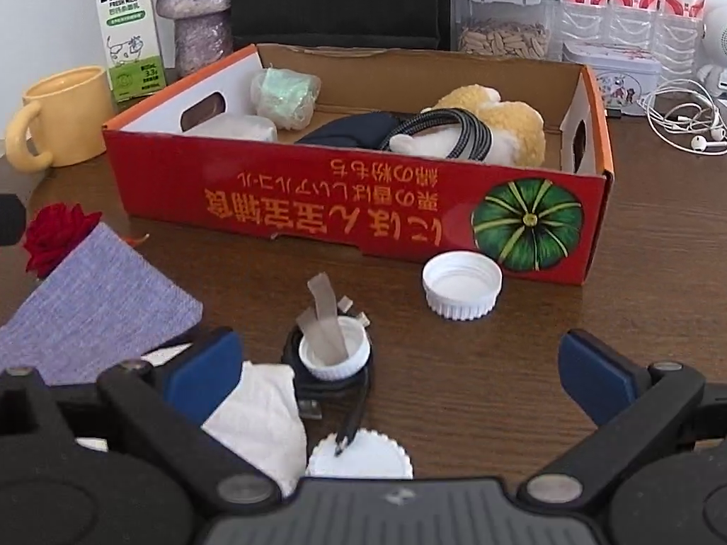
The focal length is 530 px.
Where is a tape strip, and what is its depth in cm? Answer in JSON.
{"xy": [330, 347], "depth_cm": 22.0}
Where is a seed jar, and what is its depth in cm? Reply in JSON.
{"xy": [500, 18], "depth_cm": 52.9}
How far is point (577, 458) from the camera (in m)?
0.062
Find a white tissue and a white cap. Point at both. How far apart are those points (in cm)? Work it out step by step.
White tissue: pixel (260, 421), depth ≈ 19.0 cm
White cap: pixel (461, 276), depth ≈ 27.5 cm
Difference across the image ≈ 9.9 cm
Depth difference = 27.5 - 19.0 = 8.5 cm
Total distance = √(difference across the image² + depth difference²) = √(9.9² + 8.5²) = 13.0 cm
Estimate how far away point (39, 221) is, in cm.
27.3
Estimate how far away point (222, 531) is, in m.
0.047
